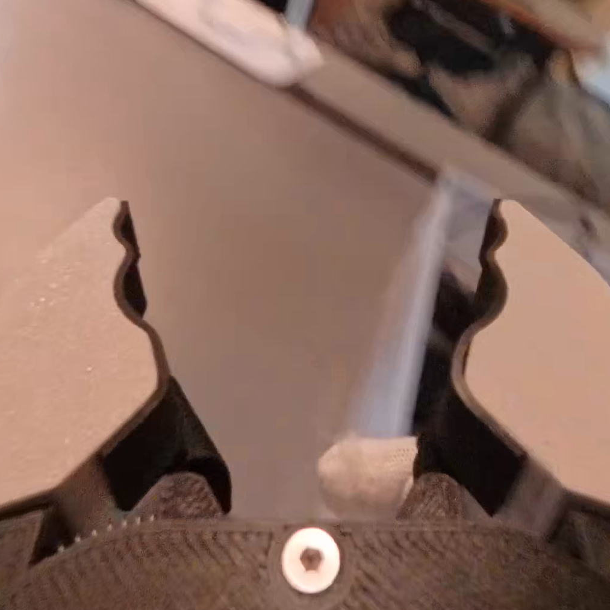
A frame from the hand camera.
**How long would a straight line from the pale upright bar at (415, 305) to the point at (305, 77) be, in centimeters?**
42.4 centimeters

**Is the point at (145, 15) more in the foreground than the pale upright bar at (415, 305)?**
no

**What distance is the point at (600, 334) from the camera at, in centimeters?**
8.4 centimeters

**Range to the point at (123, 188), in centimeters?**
34.5 centimeters

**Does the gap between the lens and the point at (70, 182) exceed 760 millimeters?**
no

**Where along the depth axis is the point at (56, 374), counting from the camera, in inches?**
3.1 inches

